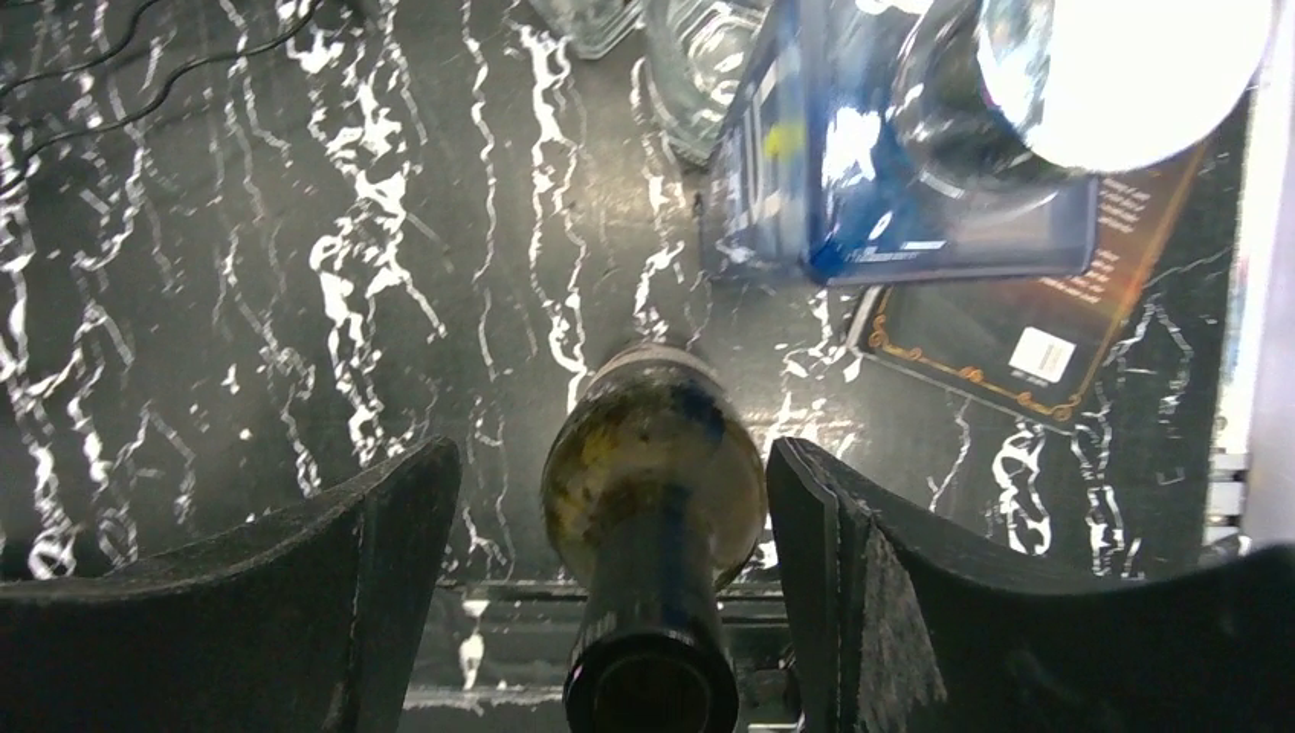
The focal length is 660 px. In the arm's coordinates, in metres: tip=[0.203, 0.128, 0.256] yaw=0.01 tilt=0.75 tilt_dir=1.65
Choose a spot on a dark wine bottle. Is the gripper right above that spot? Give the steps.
Dark wine bottle: pixel (654, 472)
Going straight down, the gripper lands at: (629, 412)
Error right in the picture ≈ 0.008 m
Error up in the picture ≈ -0.014 m
Picture right, in the arm's axes = (cos(yaw), sin(yaw)) = (cos(0.01), sin(0.01)) = (1.000, 0.010)
Picture up, in the arm's axes = (-sin(yaw), cos(yaw)) = (-0.010, 1.000)
Move = error right × picture right + error up × picture up = 0.008 × (1.000, 0.010) + (-0.014) × (-0.010, 1.000) = (0.008, -0.014) m
Goal = tip + move = (0.203, 0.128) + (0.008, -0.014) = (0.211, 0.114) m
Length of the move = √(0.008² + (-0.014)²) = 0.016 m
Lined up (within 0.02 m)? 0.016 < 0.02, so yes
